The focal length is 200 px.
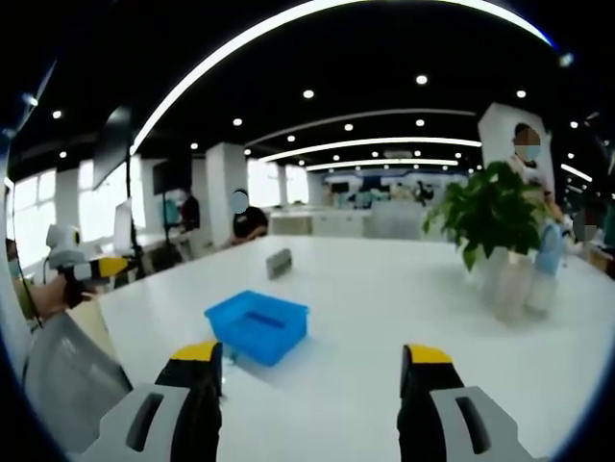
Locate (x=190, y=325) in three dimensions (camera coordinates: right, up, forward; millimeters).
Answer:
(-264, -178, 365)

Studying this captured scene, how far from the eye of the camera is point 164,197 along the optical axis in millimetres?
1547

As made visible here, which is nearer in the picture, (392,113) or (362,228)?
(362,228)

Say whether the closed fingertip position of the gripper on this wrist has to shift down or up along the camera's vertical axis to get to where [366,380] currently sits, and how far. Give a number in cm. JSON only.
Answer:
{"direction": "down", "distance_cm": 12.6}

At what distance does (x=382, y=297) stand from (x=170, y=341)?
0.489 metres

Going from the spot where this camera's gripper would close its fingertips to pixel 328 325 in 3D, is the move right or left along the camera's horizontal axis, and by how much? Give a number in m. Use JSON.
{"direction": "right", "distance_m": 0.030}

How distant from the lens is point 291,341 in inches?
12.07

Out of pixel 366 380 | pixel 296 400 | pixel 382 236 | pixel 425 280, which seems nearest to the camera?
pixel 296 400

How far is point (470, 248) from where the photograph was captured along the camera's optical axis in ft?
1.261

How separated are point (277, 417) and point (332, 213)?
9.391 feet

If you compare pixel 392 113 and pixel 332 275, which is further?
pixel 392 113

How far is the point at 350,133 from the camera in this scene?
4.481 m

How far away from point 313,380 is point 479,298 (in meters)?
0.439

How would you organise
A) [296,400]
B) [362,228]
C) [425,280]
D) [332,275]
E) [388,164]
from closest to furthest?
[296,400], [425,280], [332,275], [362,228], [388,164]

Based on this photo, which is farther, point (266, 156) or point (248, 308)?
point (266, 156)

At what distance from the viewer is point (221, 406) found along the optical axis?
7.15 inches

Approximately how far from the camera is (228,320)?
37.7 cm

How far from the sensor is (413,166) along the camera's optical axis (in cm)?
452.3

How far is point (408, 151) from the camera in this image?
446.9 cm

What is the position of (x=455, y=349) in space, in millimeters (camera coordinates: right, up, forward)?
(242, -174, 239)

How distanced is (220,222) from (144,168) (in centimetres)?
213.8

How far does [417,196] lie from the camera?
4.676 meters

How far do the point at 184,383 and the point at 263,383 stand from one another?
0.196m

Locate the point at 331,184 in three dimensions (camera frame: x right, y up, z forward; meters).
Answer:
(0.591, 1.747, 5.630)

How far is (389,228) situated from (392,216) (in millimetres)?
109

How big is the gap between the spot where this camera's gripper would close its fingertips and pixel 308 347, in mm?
219

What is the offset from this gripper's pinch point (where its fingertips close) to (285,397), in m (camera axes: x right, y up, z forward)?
(-0.036, -0.137, 0.083)
